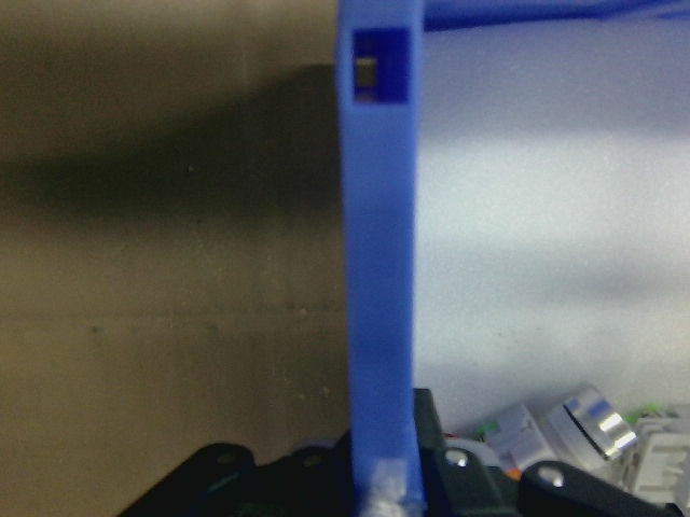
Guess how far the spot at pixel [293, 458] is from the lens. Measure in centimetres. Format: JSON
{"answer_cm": 11}
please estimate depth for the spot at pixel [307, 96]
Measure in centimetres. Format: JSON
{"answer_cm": 23}
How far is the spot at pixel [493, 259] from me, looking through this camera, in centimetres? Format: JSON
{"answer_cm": 24}
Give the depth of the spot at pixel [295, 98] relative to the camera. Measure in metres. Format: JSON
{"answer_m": 0.23}
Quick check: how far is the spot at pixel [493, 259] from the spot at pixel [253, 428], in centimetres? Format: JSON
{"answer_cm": 16}
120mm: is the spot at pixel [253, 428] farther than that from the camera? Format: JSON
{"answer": true}
